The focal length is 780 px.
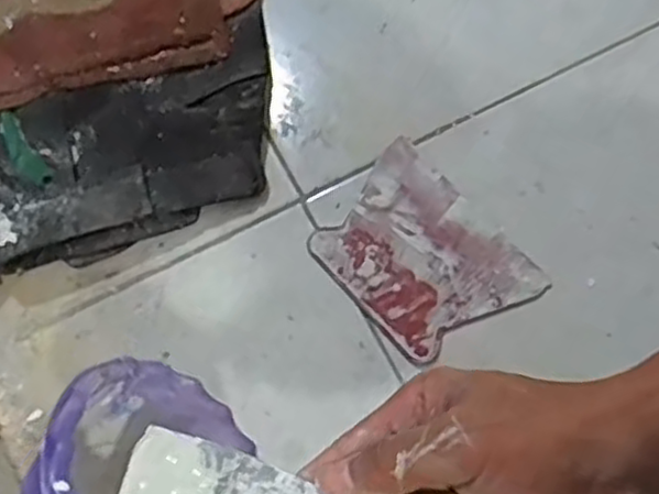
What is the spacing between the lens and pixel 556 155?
2.043 feet

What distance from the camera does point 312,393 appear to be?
0.59 metres

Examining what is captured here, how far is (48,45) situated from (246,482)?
1.589 feet

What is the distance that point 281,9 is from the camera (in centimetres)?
70.3

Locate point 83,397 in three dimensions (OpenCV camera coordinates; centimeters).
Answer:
(-9.6, 5.9, 32.0)

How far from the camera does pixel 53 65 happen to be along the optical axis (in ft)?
2.20

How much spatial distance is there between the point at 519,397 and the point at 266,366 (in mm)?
343

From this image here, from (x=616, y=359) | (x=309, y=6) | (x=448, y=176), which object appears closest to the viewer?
(x=616, y=359)

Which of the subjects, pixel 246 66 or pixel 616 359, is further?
pixel 246 66

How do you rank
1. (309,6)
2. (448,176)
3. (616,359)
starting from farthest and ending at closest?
1. (309,6)
2. (448,176)
3. (616,359)

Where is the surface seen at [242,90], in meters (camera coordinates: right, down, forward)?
(-0.071, -0.130, 0.664)

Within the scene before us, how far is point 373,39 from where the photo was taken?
68.0 centimetres

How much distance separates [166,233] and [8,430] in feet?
0.60

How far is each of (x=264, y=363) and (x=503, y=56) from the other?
0.34 m

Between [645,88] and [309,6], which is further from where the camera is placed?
[309,6]

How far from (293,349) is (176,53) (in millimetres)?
268

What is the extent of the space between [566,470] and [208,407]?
0.19 meters

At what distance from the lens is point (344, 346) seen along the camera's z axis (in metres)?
0.60

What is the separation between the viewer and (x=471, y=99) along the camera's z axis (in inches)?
26.13

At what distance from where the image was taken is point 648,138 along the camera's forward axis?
624mm

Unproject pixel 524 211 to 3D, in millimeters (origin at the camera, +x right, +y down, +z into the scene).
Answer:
(157, -28, 615)

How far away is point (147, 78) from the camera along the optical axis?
0.67 m

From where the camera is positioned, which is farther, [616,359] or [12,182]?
[12,182]
